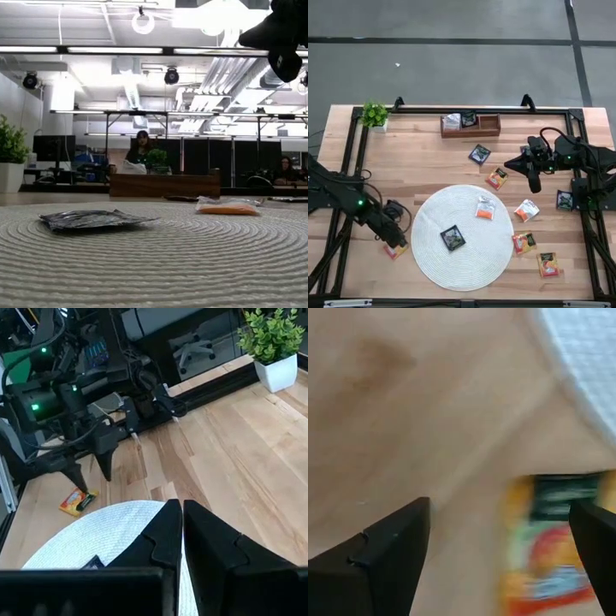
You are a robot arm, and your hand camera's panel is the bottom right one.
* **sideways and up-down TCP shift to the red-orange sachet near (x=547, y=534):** Right: 2.2 cm / down: 2.2 cm.
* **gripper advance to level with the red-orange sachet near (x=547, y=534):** 1.8 cm.
